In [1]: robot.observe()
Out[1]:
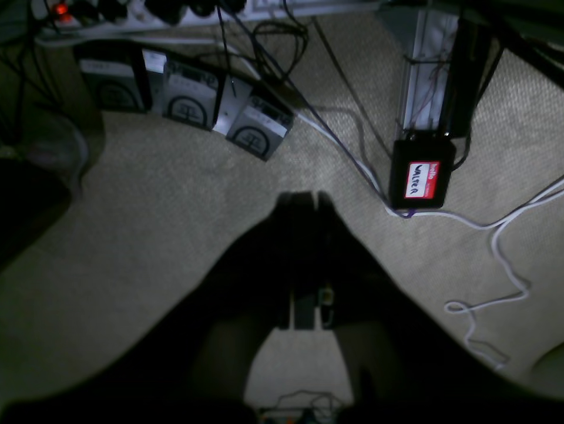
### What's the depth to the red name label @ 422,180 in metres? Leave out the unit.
0.57

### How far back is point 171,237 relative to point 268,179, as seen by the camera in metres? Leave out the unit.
0.13

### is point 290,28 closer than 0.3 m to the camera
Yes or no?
no

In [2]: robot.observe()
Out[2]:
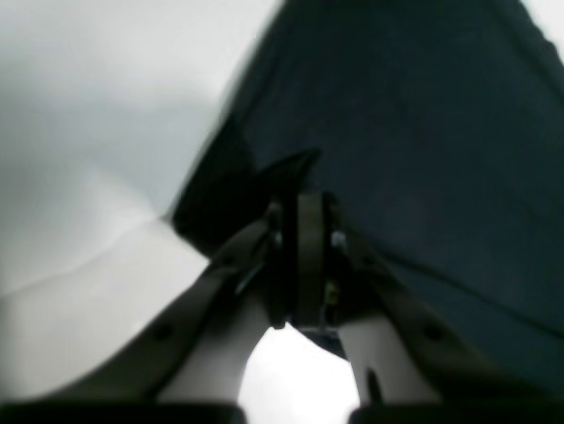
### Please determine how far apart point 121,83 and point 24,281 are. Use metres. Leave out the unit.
0.11

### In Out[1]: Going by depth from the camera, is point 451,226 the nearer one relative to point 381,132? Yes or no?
no

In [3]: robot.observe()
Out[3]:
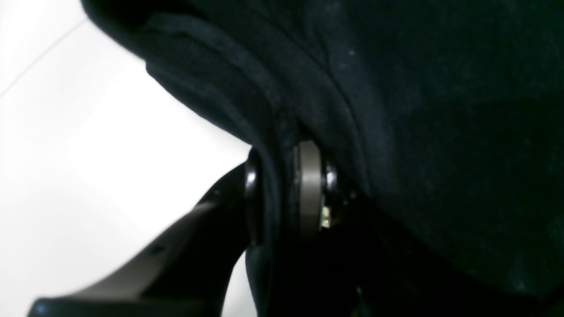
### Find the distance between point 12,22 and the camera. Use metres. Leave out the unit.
0.20

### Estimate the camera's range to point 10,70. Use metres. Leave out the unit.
0.21

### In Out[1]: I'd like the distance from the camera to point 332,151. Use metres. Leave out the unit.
0.65

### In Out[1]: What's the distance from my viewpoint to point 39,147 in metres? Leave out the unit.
0.64

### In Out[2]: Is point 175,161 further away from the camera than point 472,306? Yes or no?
no

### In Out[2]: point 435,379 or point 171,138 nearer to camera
point 435,379

